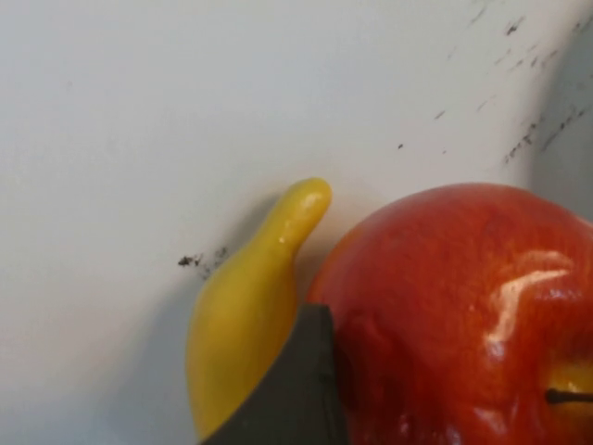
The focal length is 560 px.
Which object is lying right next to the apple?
a curved yellow object
Check: the spot at pixel (382, 348) nearer than 200 mm to camera?
Yep.
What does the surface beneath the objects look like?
It is a pale, whitish surface with some dark scuff marks.
camera to the apple seen at (454, 306) distance pls
92 mm.
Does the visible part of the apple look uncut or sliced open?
The visible part of the apple looks uncut.
